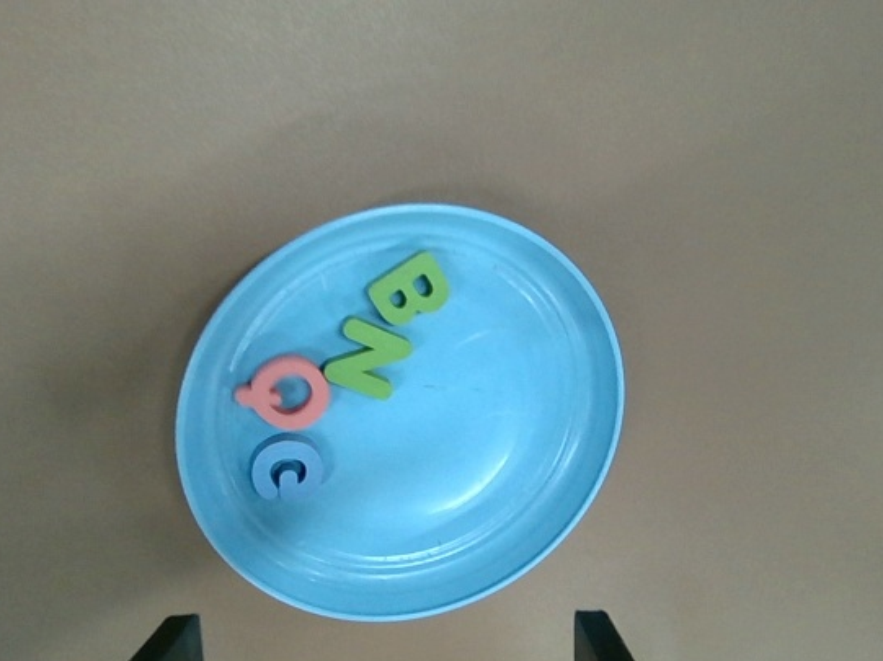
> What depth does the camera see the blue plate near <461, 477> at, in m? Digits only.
0.310
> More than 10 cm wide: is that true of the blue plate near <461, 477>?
yes
